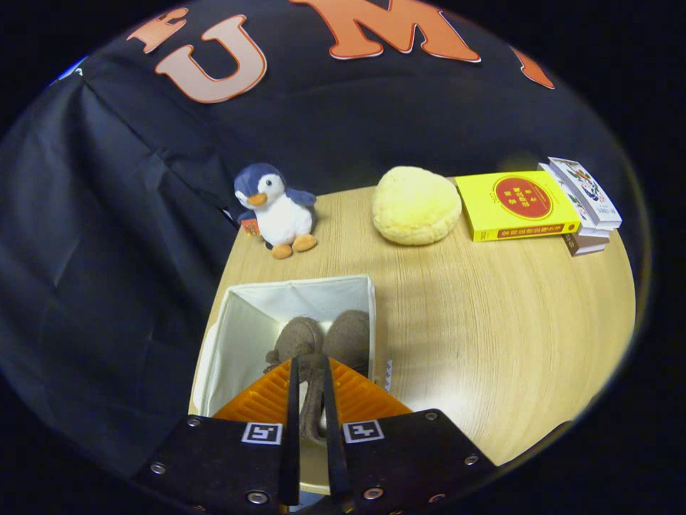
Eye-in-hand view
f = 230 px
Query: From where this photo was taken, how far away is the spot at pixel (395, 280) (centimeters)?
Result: Estimated at 42.8 centimeters.
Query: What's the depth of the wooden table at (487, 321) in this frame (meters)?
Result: Estimated at 0.329 meters.
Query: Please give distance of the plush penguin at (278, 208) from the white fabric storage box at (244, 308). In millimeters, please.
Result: I'd say 250 millimeters.
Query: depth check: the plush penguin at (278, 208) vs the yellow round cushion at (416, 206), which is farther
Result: The plush penguin, I'd say.
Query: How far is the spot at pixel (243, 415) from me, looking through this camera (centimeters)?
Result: About 7.1 centimeters.
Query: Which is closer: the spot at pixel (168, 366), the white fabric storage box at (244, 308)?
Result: That's the white fabric storage box at (244, 308).
